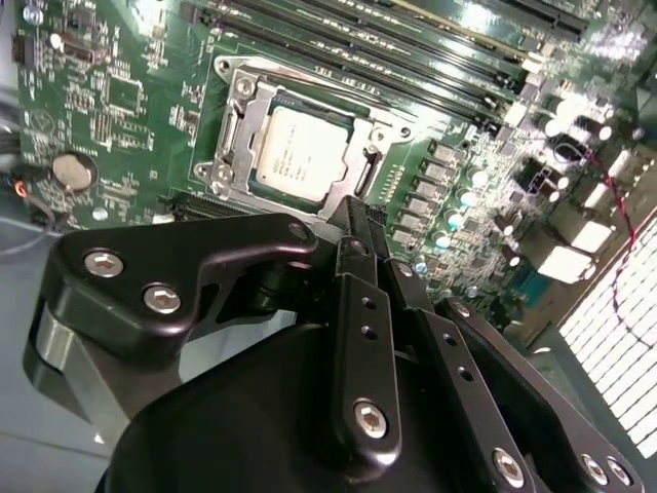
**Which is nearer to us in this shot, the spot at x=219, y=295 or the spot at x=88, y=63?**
The spot at x=219, y=295 is closest.

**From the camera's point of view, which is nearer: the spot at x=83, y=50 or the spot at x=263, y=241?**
The spot at x=263, y=241 is nearer the lens.

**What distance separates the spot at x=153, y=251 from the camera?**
The spot at x=153, y=251 sits about 8.0 centimeters away.

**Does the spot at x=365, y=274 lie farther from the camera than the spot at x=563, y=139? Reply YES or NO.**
NO

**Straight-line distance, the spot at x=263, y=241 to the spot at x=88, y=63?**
15.8 centimeters or so.

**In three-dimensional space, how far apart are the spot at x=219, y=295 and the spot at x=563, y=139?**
Around 19.2 centimeters.

